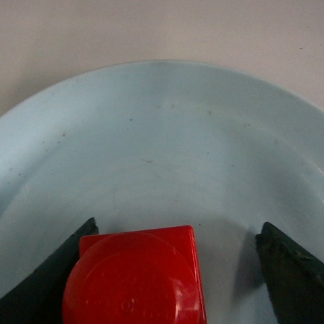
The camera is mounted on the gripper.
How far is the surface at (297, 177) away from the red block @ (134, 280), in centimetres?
8.1 cm.
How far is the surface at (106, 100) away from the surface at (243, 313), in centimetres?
10.1 cm.
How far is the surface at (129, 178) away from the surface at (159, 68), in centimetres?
4.9 cm.
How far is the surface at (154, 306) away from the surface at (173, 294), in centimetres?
0.5 cm.
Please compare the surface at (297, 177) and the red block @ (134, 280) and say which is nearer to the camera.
The red block @ (134, 280).
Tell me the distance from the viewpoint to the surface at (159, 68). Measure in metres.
0.118 m.
